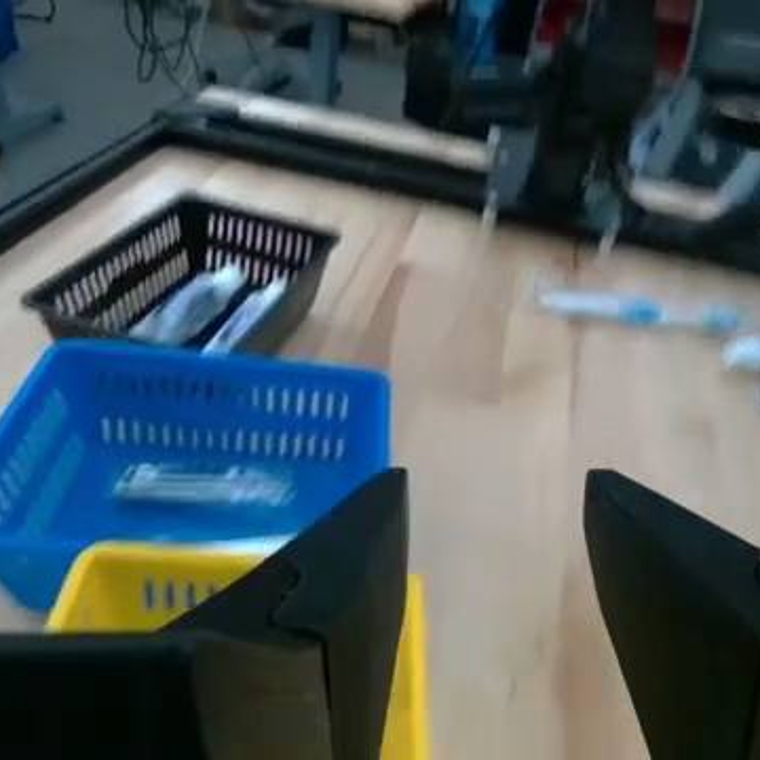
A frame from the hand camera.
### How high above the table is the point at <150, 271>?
23 millimetres

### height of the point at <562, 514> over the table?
0 millimetres

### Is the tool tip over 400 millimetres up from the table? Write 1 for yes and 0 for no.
0

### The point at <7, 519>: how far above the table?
30 millimetres

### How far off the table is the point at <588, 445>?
0 millimetres

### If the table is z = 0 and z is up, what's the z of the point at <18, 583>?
25 millimetres

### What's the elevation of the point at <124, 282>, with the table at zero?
28 millimetres

